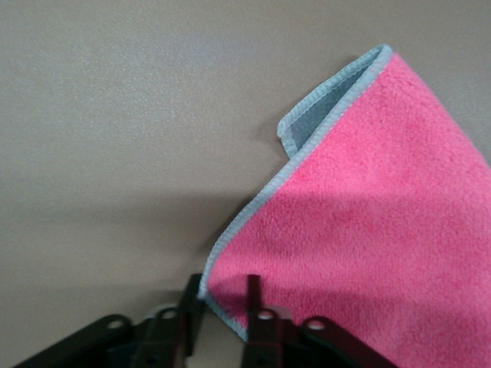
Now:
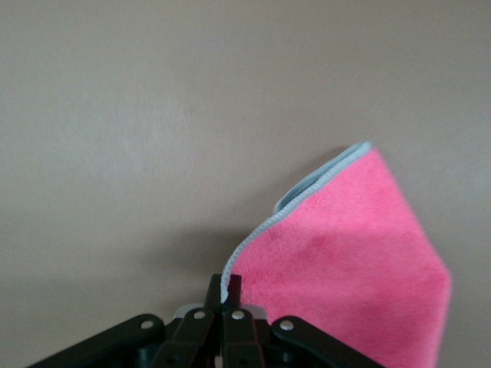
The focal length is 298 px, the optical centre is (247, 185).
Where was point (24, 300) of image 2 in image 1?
out of view
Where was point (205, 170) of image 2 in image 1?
[180, 61]
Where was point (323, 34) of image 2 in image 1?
out of view
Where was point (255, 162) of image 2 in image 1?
[249, 51]
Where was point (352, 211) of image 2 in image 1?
[384, 119]
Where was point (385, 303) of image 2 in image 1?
[423, 242]
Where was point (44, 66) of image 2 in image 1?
out of view
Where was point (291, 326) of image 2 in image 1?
on the gripper
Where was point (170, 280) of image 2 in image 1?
[135, 214]
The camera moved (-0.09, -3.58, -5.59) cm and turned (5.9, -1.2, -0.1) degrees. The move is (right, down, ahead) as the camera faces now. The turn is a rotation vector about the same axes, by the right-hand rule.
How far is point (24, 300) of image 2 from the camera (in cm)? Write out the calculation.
Match in image 1: out of view, so can't triangulate
Estimated depth ≈ 20.0 cm
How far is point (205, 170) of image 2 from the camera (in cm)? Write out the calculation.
Match in image 1: (180, 61)
Lens distortion: small
Corrected for the turn = (180, 61) rotated by (-5.9, 1.2, 0.1) degrees = (189, 96)
Parallax in y = 96 - 170 = -74 px
Pixels from centre = 96 - 185 = -89 px
Depth = (focal length * move down - pixels from centre * move ahead) / parallax = (298 * (-3.58) - (-89) * (-5.59)) / (-74) = (-1066.84 - 497.51) / (-74) = -1564.35 / (-74) = 21.1 cm
